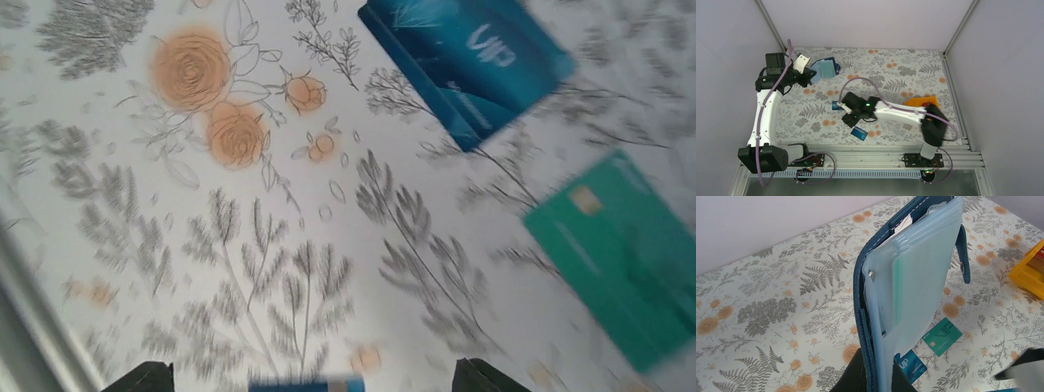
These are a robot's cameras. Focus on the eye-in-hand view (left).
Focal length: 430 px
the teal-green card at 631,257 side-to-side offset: Right: 13.5 centimeters
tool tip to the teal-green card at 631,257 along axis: 9.5 centimeters
